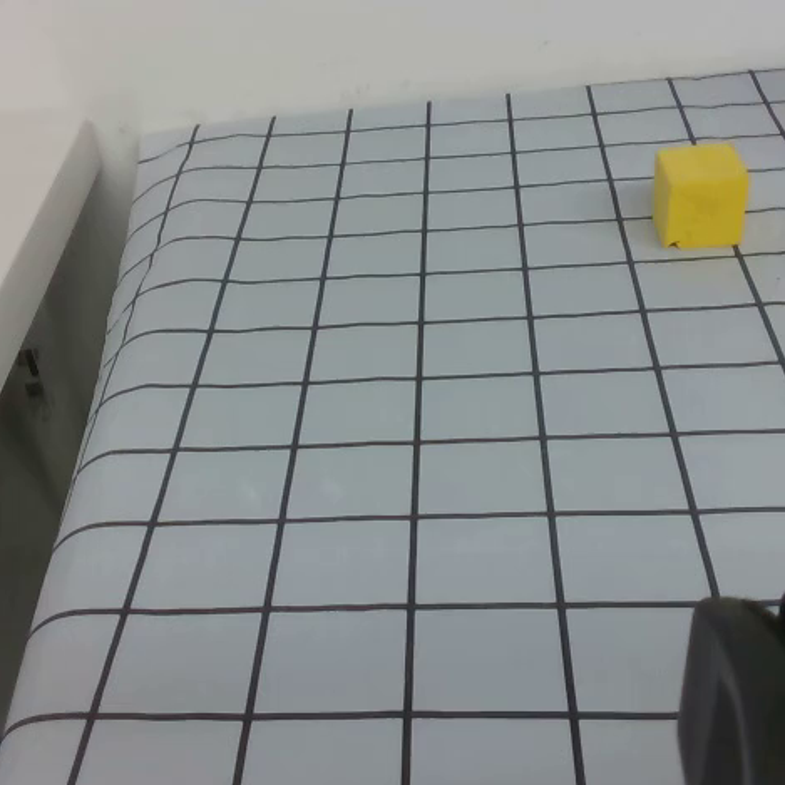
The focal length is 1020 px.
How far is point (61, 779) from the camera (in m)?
0.295
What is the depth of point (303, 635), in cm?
32.6
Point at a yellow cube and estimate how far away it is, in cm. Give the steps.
Position in the image: (700, 193)
Edges: (701, 144), (701, 246)
Size in pixels = 246 - 144 = 102 px
True size ≈ 4.7 cm
Depth = focal length * true size / size in pixels = 1020 * 4.7 / 102 = 47.0 cm
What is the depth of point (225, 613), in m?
0.335
